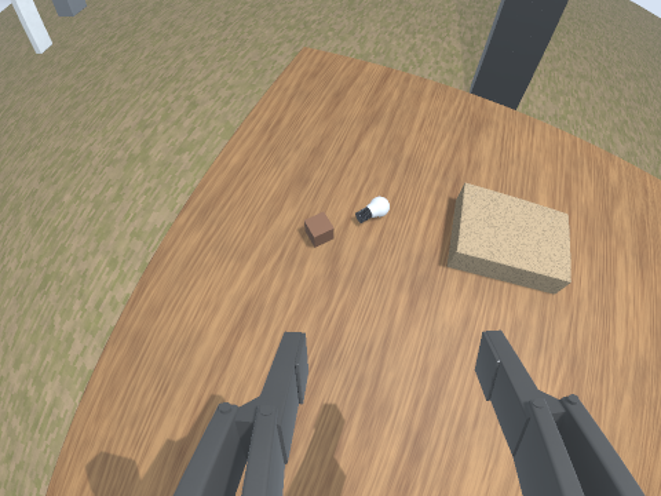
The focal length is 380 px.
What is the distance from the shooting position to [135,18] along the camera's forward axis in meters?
1.985

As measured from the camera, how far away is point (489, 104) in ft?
1.754

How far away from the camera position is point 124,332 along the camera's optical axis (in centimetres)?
36.7

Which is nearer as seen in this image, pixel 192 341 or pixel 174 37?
pixel 192 341

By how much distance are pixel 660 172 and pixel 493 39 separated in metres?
1.215

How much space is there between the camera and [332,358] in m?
0.361

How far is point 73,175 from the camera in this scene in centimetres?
138.5

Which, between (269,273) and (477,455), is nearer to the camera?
(477,455)

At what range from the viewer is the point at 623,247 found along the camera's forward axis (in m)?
0.422

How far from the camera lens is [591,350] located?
1.177 feet

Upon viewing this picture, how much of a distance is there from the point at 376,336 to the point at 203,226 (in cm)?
23.0

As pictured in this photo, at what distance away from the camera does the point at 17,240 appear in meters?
1.242

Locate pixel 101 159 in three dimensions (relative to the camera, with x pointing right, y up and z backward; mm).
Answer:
(-991, 377, -1422)

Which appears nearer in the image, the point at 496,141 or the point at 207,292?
the point at 207,292

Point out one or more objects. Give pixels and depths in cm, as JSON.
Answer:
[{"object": "bulb", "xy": [373, 210], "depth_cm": 41.7}, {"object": "box", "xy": [510, 240], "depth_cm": 38.0}, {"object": "block", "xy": [318, 229], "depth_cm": 39.9}]

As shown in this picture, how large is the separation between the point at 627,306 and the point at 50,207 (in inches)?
72.14

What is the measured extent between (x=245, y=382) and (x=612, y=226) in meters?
0.511

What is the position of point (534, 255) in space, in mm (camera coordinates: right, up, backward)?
(219, -8, -372)
